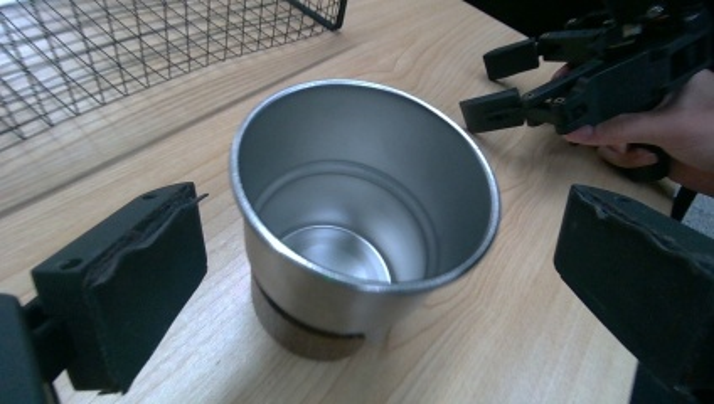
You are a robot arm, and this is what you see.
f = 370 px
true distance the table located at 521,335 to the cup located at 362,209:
10.0 cm
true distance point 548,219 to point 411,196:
12.7 cm
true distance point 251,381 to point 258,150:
9.1 cm
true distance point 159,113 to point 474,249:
19.6 cm
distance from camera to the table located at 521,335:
17.8 cm
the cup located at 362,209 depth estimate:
16.5 cm
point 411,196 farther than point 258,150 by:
3.4 cm
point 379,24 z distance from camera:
33.0 cm
